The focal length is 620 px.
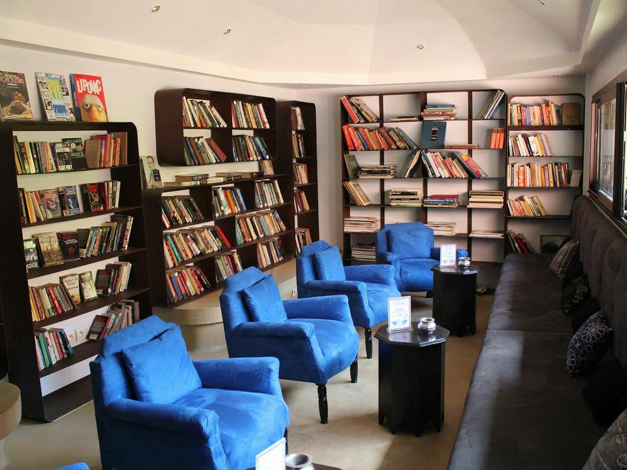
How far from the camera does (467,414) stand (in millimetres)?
2737

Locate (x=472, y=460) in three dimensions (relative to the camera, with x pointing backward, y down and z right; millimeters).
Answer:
(-2334, 853, 602)

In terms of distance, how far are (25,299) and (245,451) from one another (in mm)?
1736

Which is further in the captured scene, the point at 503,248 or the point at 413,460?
the point at 503,248

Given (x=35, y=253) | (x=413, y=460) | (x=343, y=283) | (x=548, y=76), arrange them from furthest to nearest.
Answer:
(x=548, y=76) → (x=343, y=283) → (x=35, y=253) → (x=413, y=460)

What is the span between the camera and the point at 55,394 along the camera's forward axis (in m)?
4.08

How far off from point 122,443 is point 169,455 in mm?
274

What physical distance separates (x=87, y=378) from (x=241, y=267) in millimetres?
1951

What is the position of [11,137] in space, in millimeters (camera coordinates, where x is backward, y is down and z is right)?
(-3443, -543, -1686)

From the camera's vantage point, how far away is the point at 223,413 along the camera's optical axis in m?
2.86

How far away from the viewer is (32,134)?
3.92 meters

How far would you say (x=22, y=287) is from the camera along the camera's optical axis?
359 centimetres

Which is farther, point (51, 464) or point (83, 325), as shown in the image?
point (83, 325)

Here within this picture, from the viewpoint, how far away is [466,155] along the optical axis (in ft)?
22.5

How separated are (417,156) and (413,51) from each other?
46.7 inches

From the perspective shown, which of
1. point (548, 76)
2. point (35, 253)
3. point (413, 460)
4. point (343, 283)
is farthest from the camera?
point (548, 76)

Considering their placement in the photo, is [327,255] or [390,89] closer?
[327,255]

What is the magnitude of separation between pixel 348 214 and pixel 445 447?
14.6ft

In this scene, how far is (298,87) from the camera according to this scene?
7.07 m

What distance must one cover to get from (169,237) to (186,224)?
0.68 feet

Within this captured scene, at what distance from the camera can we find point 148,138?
4945 millimetres

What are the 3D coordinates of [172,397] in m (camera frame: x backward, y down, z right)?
(-2.96, 0.78, -0.68)

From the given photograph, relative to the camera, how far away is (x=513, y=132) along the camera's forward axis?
6.73 metres
